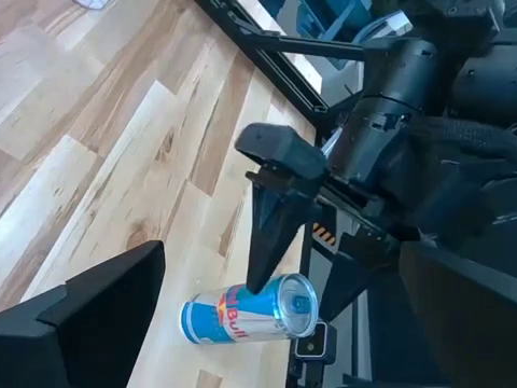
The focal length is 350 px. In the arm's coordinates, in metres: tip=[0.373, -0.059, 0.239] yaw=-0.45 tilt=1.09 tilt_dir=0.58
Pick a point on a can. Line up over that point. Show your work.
Can: pixel (229, 316)
Where the gripper would land: (40, 337)
Error right in the image ≈ 0.130 m
Error up in the image ≈ 0.025 m
Image right, in the arm's axes = (cos(yaw), sin(yaw)) = (cos(-0.45), sin(-0.45)) = (0.900, -0.435)
Image up, in the arm's axes = (-sin(yaw), cos(yaw)) = (0.435, 0.900)
Move = error right · image right + error up · image up = 0.130 · (0.900, -0.435) + 0.025 · (0.435, 0.900) = (0.128, -0.034) m
Goal = tip + move = (0.373, -0.059) + (0.128, -0.034) = (0.501, -0.093) m
Length of the move = √(0.128² + (-0.034)²) = 0.132 m
Lined up before moving (within 0.02 m)? 0.132 ≥ 0.02, so no
